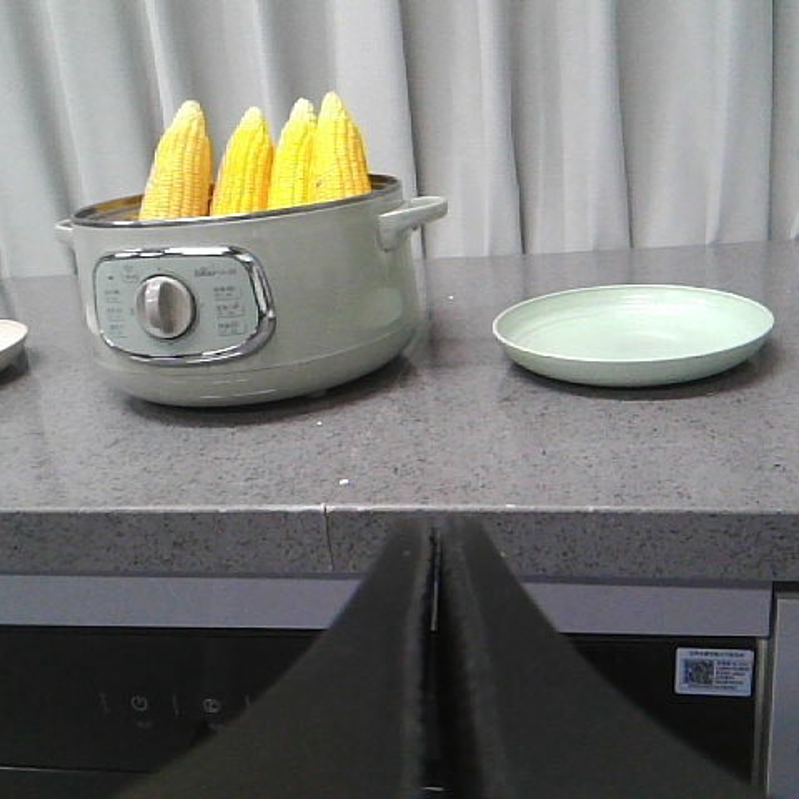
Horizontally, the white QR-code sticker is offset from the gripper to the right.
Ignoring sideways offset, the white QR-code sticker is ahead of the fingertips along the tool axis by 25 centimetres.
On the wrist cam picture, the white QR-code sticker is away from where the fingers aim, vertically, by 24 centimetres down.
